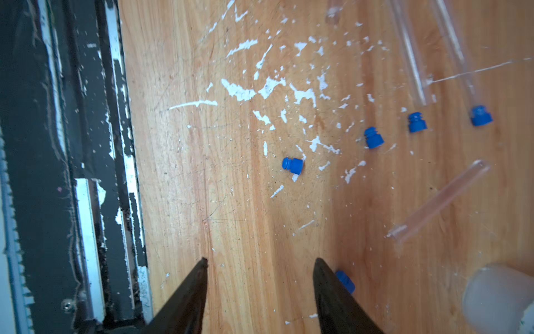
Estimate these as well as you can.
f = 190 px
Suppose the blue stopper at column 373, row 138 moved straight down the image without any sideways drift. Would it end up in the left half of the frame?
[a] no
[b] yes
a
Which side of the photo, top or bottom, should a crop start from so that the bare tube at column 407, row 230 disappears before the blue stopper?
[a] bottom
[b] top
a
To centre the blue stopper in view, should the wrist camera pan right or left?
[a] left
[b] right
b
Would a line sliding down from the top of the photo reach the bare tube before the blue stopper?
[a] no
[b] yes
a
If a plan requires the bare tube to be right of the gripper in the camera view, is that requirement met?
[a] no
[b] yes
b
